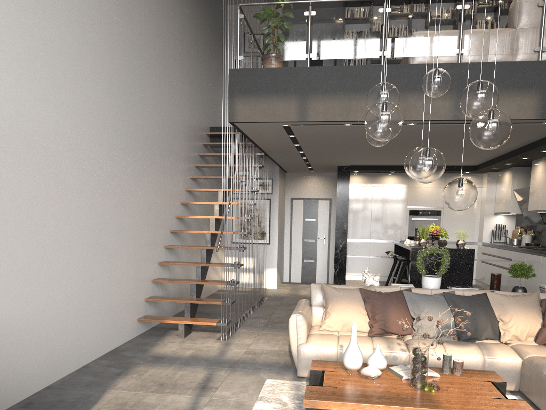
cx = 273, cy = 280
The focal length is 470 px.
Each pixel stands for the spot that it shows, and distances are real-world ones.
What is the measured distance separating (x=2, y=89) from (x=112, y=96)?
5.80 ft

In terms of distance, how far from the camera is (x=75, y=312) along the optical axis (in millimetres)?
4583

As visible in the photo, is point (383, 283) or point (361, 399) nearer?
point (361, 399)

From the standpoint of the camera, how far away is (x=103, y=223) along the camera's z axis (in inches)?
198

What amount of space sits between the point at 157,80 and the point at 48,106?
2632 millimetres

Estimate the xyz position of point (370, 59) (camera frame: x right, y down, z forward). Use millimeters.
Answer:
(1903, -4305, 9079)

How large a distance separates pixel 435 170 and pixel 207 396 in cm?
255

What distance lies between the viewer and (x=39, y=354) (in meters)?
4.04

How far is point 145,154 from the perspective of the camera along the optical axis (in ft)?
19.8

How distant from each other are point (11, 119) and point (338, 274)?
287 inches

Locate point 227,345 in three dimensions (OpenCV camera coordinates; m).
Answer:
(-0.55, 0.77, 5.65)

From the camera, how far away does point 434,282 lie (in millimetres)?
5259

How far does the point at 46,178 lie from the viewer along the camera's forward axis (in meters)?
4.05

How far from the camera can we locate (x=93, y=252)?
487 centimetres

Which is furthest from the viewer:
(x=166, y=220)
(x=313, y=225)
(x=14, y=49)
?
(x=313, y=225)

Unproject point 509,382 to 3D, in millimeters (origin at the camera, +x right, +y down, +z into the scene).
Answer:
(2106, 902, 4156)

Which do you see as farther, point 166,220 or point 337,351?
point 166,220

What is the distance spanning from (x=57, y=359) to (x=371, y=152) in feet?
18.8

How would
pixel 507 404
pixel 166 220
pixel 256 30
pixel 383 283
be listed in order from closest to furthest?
pixel 507 404 → pixel 256 30 → pixel 166 220 → pixel 383 283

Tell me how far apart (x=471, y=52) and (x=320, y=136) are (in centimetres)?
202

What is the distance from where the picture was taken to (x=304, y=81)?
533cm

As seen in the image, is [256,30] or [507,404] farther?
[256,30]

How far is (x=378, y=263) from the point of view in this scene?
1012 centimetres
